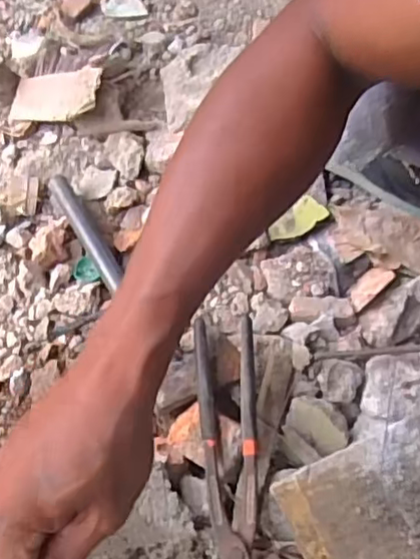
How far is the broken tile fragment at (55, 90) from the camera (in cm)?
72.1
